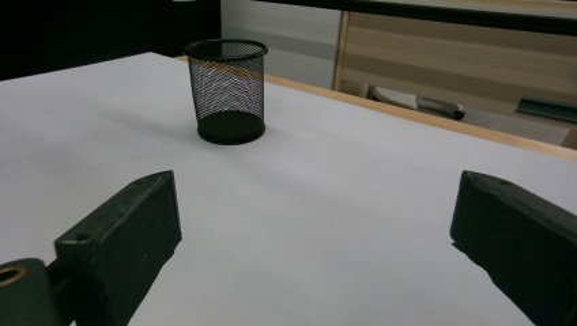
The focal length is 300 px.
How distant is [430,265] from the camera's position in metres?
0.21

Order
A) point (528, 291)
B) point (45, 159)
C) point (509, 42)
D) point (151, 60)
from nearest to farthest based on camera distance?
1. point (528, 291)
2. point (45, 159)
3. point (151, 60)
4. point (509, 42)

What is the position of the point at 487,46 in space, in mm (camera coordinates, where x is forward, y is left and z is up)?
(1159, -790, 458)

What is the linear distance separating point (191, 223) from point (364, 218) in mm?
140

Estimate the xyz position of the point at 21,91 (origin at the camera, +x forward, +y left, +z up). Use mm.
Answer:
(438, 398, 106)

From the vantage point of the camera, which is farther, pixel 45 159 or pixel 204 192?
pixel 45 159

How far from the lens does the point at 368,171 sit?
0.998 feet

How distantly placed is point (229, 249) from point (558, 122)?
4.820 feet

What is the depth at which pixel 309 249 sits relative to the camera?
0.22 m

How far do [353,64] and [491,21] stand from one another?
0.69 meters

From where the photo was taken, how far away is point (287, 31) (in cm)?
156.1

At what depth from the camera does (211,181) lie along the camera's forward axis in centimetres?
27.8

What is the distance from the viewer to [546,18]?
81.1 cm

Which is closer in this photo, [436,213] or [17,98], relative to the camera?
[436,213]

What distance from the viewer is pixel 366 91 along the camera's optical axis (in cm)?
208.1

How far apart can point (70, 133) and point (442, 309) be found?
1.322 feet

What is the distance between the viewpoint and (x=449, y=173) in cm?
30.7

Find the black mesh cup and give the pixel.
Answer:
(227, 90)
